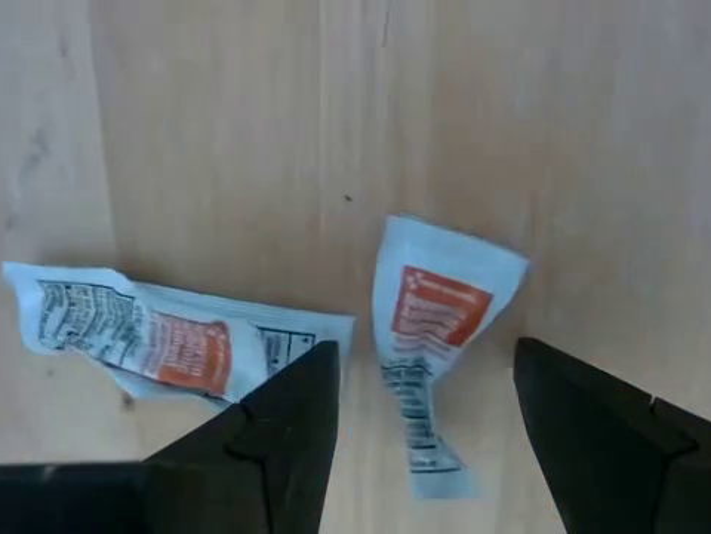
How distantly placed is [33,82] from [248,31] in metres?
0.05

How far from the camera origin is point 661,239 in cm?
9.5

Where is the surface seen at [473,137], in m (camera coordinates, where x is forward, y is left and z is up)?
(0.094, -0.023, 0.026)

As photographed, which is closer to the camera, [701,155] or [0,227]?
[701,155]

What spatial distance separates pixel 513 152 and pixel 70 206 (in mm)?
95

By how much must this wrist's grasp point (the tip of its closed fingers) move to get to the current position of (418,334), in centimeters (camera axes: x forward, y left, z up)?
(-0.3, 0.2, 0.5)

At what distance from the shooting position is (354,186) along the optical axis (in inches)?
3.90

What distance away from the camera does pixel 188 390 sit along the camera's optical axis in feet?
0.37

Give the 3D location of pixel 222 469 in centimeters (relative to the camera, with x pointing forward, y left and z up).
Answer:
(5.3, 1.5, -2.2)

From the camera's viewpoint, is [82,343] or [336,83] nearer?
[336,83]

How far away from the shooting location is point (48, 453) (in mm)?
127

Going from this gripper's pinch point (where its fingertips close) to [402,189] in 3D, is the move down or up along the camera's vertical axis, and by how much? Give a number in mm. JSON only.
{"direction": "up", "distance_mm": 36}

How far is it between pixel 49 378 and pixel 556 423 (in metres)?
0.12

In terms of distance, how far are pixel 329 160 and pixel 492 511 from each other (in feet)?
0.31

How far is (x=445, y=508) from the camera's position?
119 millimetres

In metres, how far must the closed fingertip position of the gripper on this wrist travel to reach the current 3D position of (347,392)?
0.02

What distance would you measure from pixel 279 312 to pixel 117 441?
58mm

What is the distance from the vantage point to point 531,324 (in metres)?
0.10

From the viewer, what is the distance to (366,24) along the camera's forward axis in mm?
90

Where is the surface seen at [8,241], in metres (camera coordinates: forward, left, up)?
(0.111, 0.078, 0.006)

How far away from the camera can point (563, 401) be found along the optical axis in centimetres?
8.0

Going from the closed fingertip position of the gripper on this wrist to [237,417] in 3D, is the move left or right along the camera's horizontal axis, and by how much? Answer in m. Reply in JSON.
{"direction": "left", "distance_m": 0.033}

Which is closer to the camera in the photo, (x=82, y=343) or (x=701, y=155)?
(x=701, y=155)

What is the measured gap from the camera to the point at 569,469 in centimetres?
8.0

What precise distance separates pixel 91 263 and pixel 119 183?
0.80 inches
